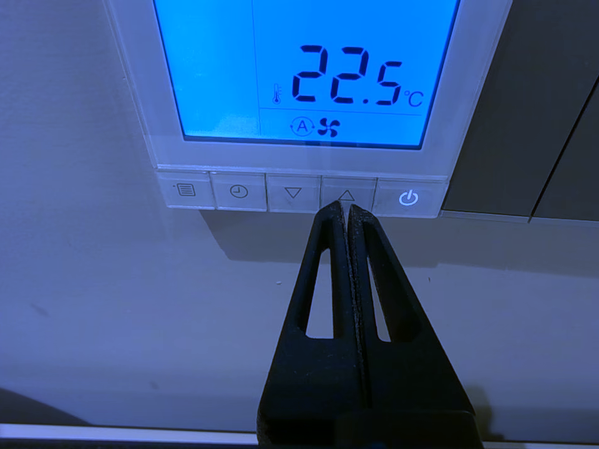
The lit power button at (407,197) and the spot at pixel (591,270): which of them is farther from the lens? spot at pixel (591,270)
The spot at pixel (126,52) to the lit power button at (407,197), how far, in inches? 3.3
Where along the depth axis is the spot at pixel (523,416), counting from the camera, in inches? 11.0
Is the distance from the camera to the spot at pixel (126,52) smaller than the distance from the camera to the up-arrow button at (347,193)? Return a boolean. True
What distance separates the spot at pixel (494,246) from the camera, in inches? 6.3
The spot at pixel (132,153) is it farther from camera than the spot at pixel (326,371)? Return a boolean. True
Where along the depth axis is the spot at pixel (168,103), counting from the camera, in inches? 4.1
